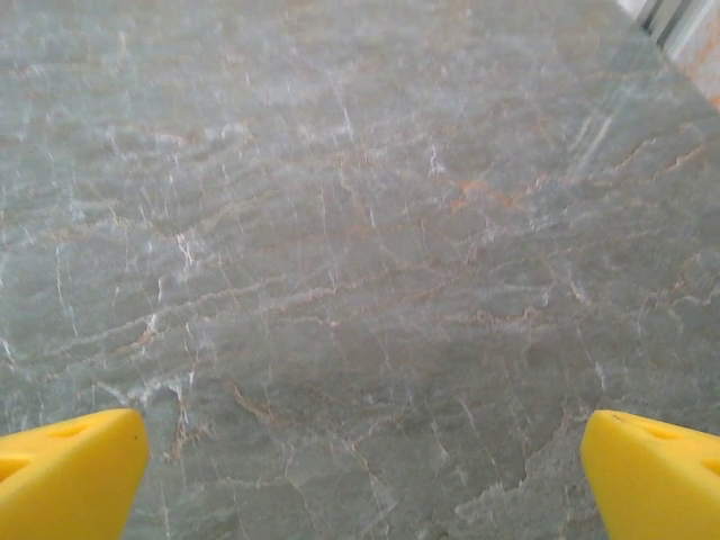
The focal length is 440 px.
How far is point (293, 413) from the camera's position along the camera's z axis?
0.17 metres

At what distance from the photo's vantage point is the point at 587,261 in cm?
22.2

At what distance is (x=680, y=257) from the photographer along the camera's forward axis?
22.9 cm

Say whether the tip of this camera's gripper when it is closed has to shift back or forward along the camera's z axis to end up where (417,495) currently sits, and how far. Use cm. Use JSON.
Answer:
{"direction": "forward", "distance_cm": 5.9}

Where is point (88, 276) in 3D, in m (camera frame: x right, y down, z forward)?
(-0.122, 0.004, 0.193)

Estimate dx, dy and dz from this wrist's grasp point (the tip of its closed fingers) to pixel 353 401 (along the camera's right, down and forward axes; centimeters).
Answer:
(-0.5, 1.7, 7.7)

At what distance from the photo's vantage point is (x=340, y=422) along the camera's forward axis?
16.5cm

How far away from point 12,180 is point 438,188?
222 millimetres

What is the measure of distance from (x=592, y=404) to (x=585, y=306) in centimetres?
4.8

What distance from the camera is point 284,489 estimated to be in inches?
5.91

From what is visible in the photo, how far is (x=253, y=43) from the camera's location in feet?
1.05

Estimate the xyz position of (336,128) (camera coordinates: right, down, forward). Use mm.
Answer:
(-17, -84, 268)

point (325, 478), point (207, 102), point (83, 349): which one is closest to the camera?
point (325, 478)

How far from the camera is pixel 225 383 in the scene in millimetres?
170

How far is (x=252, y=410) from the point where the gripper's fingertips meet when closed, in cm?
8.6

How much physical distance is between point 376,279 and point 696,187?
21.1 centimetres

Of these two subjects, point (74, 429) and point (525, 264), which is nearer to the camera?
point (74, 429)

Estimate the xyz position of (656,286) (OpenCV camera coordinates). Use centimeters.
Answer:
(14.5, 1.0, 21.6)

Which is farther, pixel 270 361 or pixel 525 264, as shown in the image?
pixel 525 264

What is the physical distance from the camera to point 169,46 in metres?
0.31

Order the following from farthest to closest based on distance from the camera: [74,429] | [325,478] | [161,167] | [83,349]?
[161,167], [83,349], [325,478], [74,429]

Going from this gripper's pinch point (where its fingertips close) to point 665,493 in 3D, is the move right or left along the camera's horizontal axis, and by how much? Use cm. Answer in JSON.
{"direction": "right", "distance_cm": 4.8}

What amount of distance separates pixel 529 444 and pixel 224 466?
112mm

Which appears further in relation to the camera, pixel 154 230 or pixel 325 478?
pixel 154 230

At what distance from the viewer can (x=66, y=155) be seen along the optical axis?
0.24 metres

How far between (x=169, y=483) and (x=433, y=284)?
0.432ft

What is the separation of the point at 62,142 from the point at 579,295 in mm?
285
